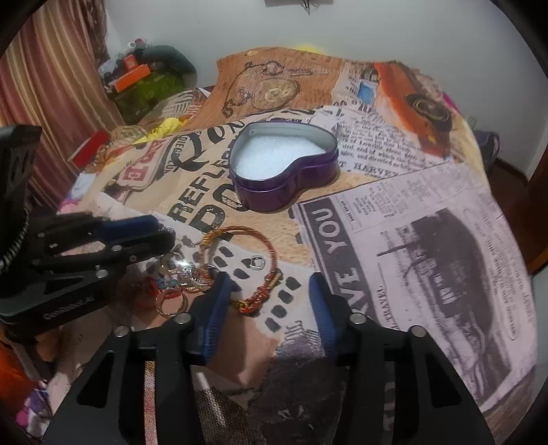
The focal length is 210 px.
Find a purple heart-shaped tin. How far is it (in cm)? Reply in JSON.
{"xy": [271, 193], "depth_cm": 16.3}
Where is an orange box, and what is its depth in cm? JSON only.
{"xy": [141, 71], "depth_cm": 98.0}
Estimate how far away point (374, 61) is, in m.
0.505
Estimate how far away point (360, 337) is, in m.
0.065
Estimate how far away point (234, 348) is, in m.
0.103
